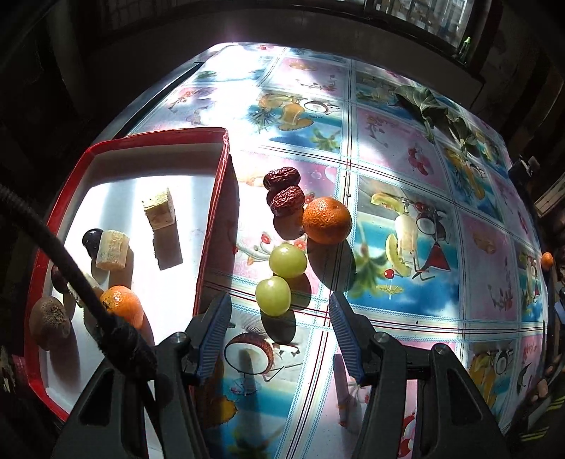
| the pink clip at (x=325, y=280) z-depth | Not in the image. |
| estimated depth of the point at (x=426, y=98) | 303 mm. |
| depth reading for the red tray at (x=212, y=198) | 147 mm. |
